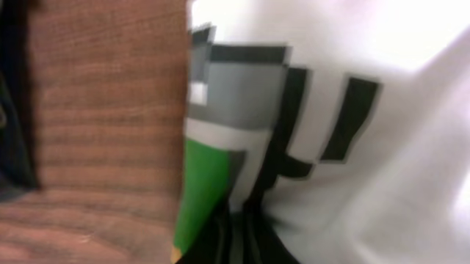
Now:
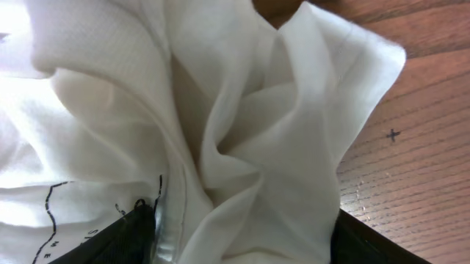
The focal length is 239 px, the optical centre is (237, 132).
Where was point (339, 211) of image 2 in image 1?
on the gripper
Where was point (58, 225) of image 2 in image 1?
out of view
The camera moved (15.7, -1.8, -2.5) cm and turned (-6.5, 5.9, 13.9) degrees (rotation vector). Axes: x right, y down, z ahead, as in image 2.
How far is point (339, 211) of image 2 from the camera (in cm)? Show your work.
Match in image 1: it moves with the camera, so can't triangulate
Estimated depth ~ 8.8 cm
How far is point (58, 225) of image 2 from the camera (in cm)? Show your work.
Match in image 1: out of view, so can't triangulate
Estimated depth ~ 10.1 cm
